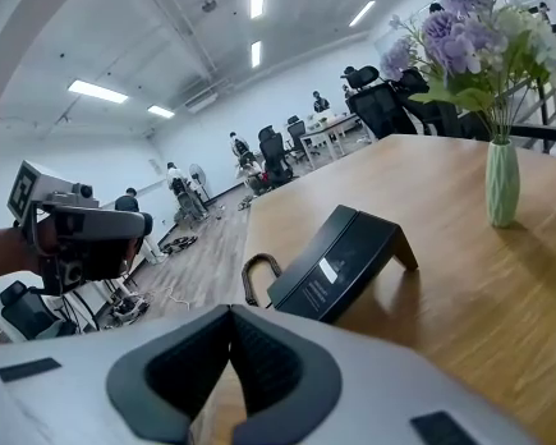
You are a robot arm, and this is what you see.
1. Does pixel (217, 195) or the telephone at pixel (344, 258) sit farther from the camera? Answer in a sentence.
When pixel (217, 195) and the telephone at pixel (344, 258) are compared by camera distance, the farther is pixel (217, 195).
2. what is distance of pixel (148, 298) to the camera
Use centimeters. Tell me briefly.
The distance from the camera to pixel (148, 298) is 197.9 cm.
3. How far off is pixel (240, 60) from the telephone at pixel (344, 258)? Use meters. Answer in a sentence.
Taking depth into account, the telephone at pixel (344, 258) and pixel (240, 60) are 5.373 m apart.
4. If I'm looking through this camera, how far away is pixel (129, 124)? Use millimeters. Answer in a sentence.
The estimated depth of pixel (129, 124) from the camera is 3470 mm.
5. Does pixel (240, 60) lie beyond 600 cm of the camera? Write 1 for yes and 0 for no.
0
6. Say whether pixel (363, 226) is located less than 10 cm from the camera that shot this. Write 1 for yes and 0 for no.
0
